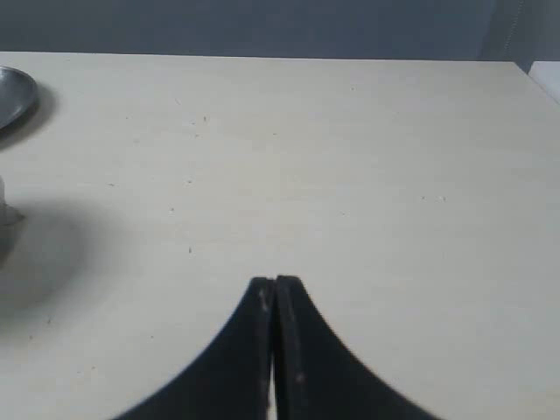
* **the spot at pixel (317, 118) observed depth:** 51 cm
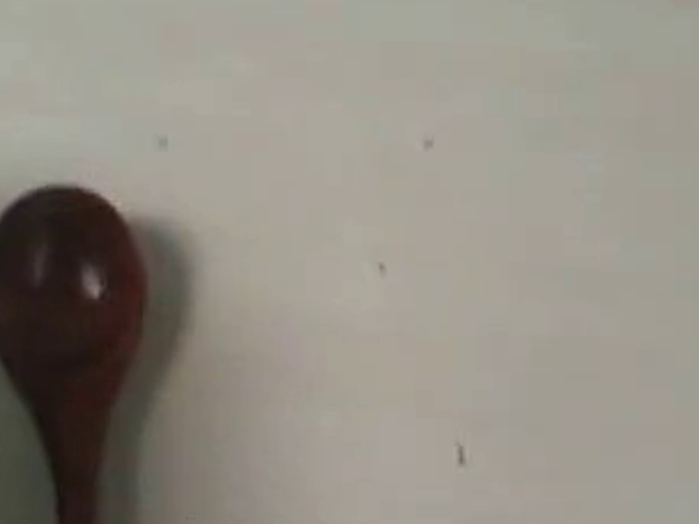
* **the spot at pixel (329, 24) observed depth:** 33 cm
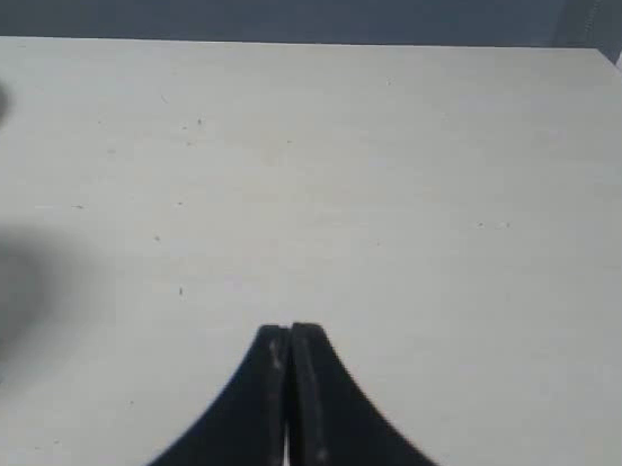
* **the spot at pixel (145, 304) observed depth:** 33 cm
